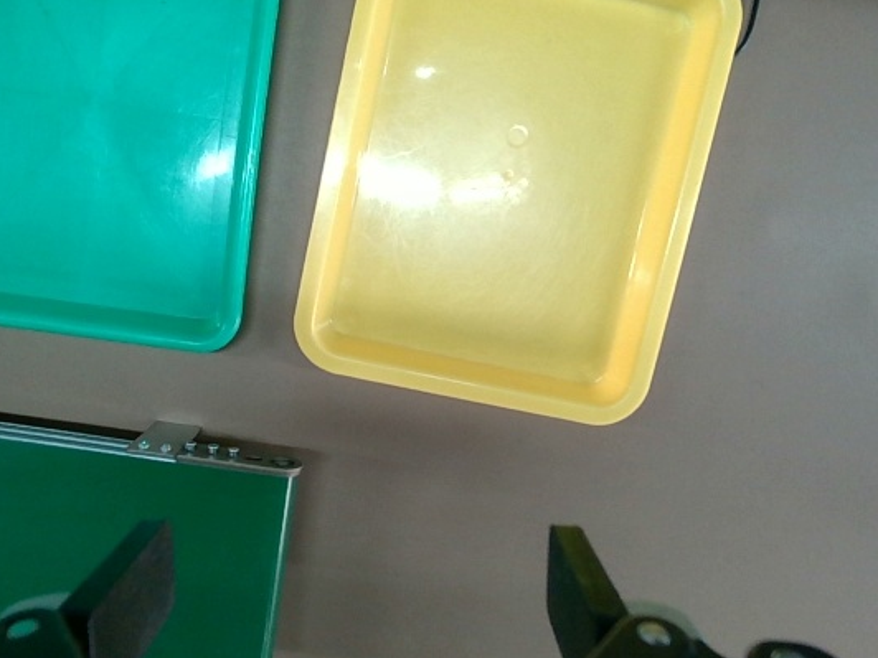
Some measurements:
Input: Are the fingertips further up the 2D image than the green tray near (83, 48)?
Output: No
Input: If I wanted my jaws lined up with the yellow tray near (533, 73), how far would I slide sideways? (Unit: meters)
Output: Right by 0.106 m
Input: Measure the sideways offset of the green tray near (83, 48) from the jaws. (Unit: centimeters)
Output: Left by 22.1 cm
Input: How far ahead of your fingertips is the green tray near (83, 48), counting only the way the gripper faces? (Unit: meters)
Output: 0.321 m
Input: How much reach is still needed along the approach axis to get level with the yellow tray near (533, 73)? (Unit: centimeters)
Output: 32.8 cm
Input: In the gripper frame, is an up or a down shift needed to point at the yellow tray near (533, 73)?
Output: Up
